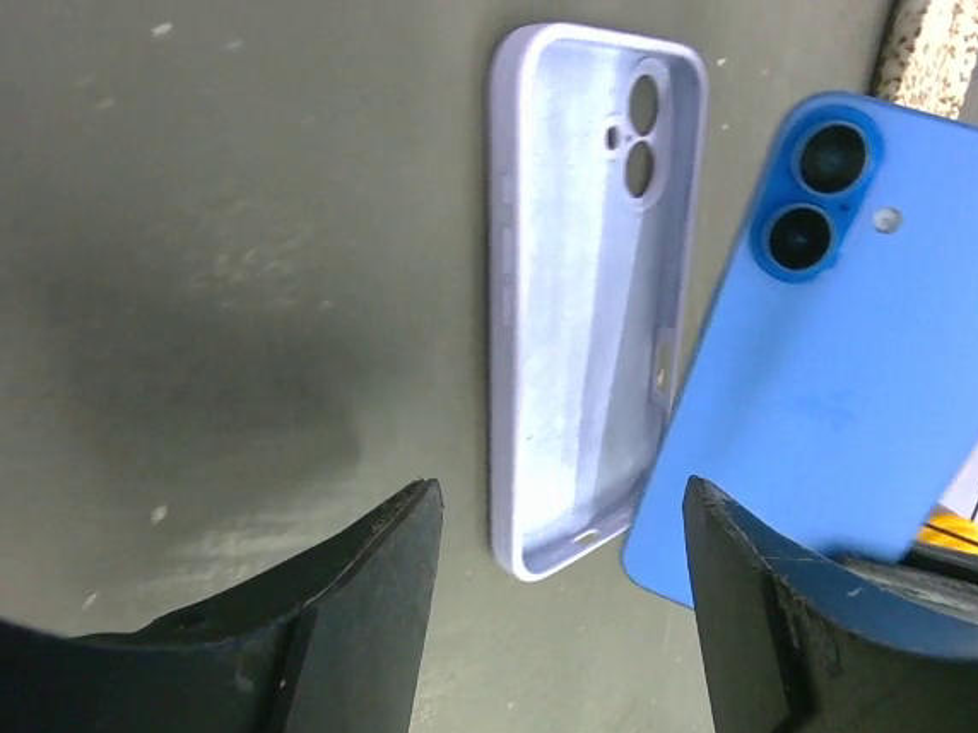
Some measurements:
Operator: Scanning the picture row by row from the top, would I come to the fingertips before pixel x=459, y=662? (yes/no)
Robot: Yes
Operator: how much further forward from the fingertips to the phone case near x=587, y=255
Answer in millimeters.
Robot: 76
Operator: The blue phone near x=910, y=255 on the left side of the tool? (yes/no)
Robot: No
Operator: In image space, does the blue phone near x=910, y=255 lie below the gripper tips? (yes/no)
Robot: No
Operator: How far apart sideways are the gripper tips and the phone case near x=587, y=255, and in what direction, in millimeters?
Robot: right 7
